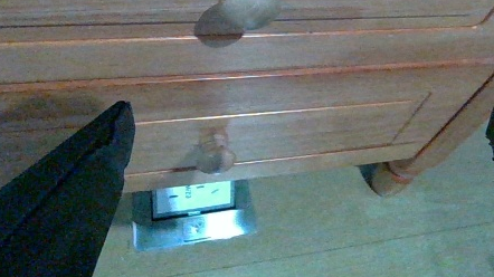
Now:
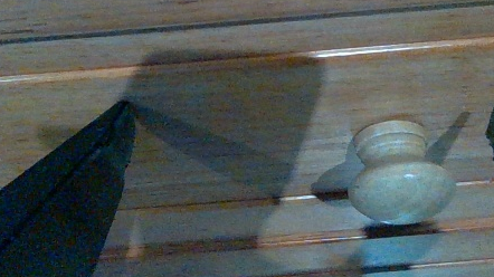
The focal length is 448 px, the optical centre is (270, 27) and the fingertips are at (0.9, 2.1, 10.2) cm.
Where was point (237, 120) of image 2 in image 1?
out of view
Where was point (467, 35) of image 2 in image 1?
out of view
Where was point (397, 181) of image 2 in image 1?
out of view
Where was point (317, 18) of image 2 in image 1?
out of view
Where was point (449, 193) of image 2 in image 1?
[276, 6]
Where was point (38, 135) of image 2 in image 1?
out of view
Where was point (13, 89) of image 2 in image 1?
out of view
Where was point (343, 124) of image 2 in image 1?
out of view
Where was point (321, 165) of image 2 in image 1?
[202, 5]
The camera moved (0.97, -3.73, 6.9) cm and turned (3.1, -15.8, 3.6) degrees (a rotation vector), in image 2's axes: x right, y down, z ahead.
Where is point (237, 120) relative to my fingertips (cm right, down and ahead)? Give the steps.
Same point in image 1: out of view, so can't triangulate
Depth ≈ 10.5 cm
Right of the camera = (x − centre x) × depth / focal length = (237 − 270) × 10.5 / 448 = -0.8 cm
Down from the camera = (y − centre y) × depth / focal length = (120 − 27) × 10.5 / 448 = 2.2 cm
Offset = (right, down, depth) − fingertips = (-0.8, 2.2, 10.5) − (0.9, 2.1, 10.2) = (-1.7, 0.1, 0.3) cm
Is that point where the fingertips would close? yes
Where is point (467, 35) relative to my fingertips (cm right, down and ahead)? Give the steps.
Same point in image 1: out of view, so can't triangulate
Depth ≈ 9.1 cm
Right of the camera = (x − centre x) × depth / focal length = (467 − 270) × 9.1 / 448 = 4.0 cm
Down from the camera = (y − centre y) × depth / focal length = (35 − 27) × 9.1 / 448 = 0.2 cm
Offset = (right, down, depth) − fingertips = (4.0, 0.2, 9.1) − (0.9, 2.1, 10.2) = (3.1, -1.9, -1.1) cm
Is that point where the fingertips would close? no
